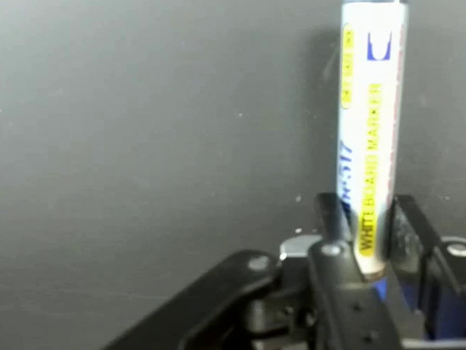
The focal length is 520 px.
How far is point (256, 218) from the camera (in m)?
0.208
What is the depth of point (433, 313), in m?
0.132
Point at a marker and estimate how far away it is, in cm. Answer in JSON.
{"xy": [374, 6], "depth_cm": 14.3}
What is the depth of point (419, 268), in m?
0.140
